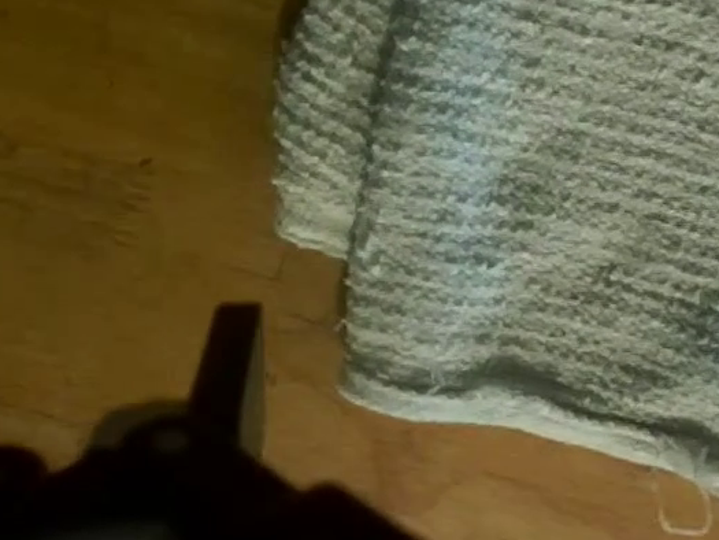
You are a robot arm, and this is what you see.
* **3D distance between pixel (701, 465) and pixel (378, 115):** 11.1cm.
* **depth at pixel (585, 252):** 23.2cm.
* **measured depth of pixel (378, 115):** 22.2cm.
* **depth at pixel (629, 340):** 23.6cm.
